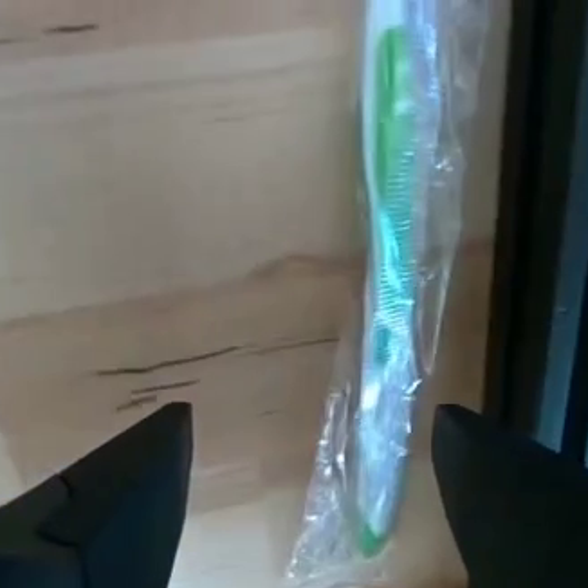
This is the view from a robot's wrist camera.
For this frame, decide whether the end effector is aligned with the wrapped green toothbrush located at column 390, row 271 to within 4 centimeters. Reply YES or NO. YES
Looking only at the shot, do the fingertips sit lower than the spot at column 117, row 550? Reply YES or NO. NO.
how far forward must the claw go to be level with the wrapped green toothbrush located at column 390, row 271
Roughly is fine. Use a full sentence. The remaining forward travel before the fingers are even with the wrapped green toothbrush located at column 390, row 271 is 2 centimeters.
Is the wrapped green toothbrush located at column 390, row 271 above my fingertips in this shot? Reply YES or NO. YES.
